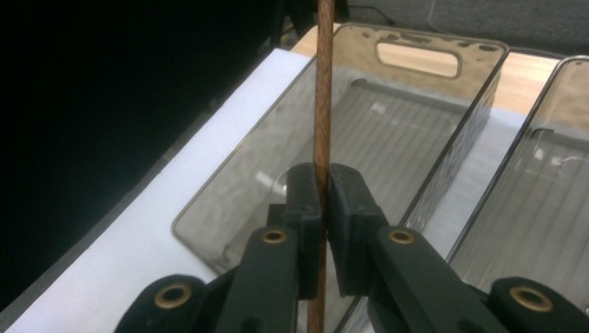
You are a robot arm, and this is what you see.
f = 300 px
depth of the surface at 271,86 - 0.41 m
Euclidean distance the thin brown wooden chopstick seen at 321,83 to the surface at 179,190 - 0.31 m
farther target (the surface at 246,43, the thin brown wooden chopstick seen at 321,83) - the surface at 246,43
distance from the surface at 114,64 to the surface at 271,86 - 0.60 m
